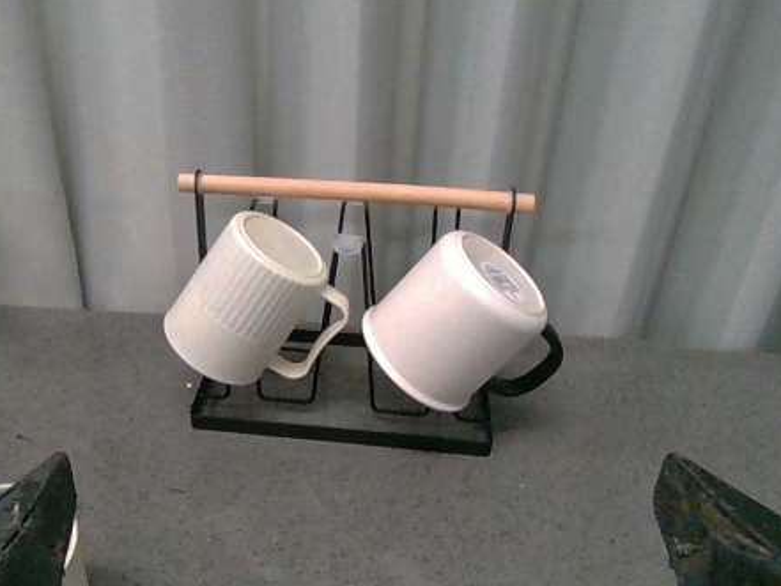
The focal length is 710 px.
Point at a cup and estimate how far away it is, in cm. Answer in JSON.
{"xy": [262, 273], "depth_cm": 44.3}
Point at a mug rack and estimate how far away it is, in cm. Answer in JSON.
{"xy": [346, 402], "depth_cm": 56.2}
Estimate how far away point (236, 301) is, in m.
0.46
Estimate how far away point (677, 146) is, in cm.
56.9
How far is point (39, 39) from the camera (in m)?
0.57
